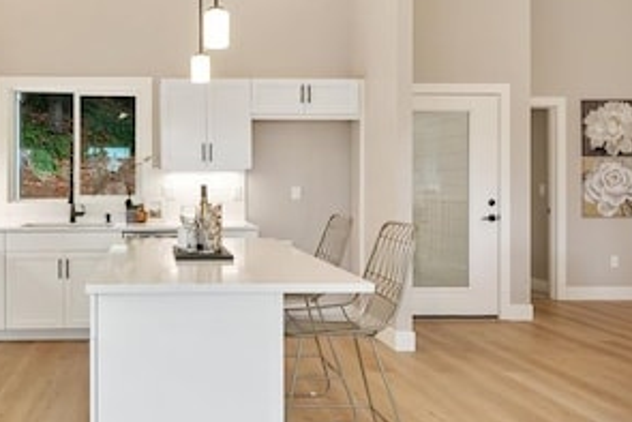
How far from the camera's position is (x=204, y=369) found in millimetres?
2039

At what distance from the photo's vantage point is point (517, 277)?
6339 millimetres

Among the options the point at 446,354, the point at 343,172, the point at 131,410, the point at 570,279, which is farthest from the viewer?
the point at 570,279

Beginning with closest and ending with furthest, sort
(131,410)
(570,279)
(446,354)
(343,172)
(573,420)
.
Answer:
(131,410) < (573,420) < (446,354) < (343,172) < (570,279)

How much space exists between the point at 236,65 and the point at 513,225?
9.73 ft

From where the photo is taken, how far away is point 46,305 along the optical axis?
4.52 meters

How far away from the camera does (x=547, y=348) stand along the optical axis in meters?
5.19

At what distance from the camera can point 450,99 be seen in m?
6.04

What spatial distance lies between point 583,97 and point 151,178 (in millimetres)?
4634

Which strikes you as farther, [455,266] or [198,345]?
[455,266]

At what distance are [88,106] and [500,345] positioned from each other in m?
3.86

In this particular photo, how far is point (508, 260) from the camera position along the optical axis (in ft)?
20.4

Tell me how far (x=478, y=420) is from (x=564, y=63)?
4.77 m

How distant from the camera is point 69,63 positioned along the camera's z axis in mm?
5171

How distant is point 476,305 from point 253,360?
4440mm

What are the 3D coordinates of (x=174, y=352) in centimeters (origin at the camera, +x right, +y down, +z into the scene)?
(-47, 47, 201)

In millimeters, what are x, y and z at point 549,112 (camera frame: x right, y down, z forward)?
(2327, -1038, 7215)

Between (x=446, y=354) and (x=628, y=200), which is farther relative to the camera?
(x=628, y=200)

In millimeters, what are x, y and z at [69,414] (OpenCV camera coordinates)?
(-1315, 1092, 3140)

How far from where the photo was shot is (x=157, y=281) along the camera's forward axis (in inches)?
78.2

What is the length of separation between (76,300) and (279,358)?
9.95 ft

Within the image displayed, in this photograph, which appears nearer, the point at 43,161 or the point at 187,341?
the point at 187,341

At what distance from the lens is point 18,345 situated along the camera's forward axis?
4399 mm
